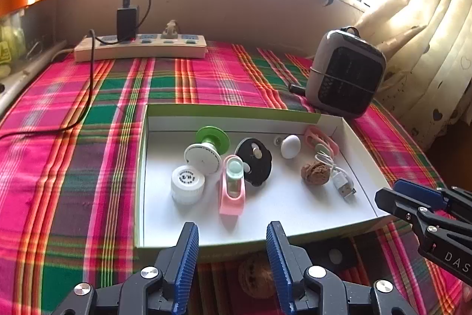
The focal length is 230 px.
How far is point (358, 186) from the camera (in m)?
0.238
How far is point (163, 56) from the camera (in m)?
0.362
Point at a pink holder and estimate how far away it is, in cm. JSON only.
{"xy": [232, 192], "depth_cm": 17.9}
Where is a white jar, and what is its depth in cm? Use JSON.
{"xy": [187, 184], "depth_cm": 17.1}
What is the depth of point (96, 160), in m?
0.193
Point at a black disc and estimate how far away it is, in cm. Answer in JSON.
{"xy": [254, 160], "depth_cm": 20.6}
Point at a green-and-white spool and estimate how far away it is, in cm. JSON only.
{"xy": [207, 149], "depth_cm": 18.2}
